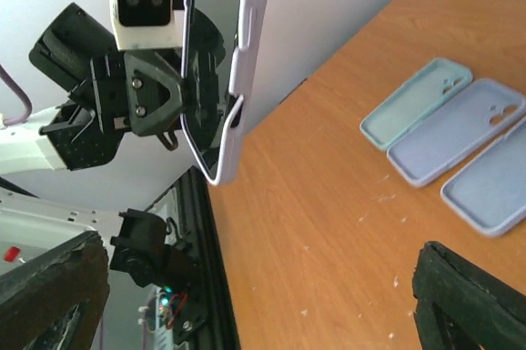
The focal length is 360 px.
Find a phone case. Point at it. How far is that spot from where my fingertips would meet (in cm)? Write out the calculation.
Where the fingertips would meet: at (264, 251), depth ≈ 9.6 cm
Phone case: at (487, 106), depth ≈ 41.1 cm
Forward = object depth - fingertip depth = 41.1 - 9.6 = 31.5 cm
Right of the fingertips ≈ 26.5 cm
Down from the fingertips ≈ -6.0 cm
Total distance = √(forward² + right² + down²) = √(31.5² + 26.5² + (-6.0)²) = 41.6 cm
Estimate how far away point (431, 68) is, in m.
0.51
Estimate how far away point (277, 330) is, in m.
0.42
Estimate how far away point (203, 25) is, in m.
0.19
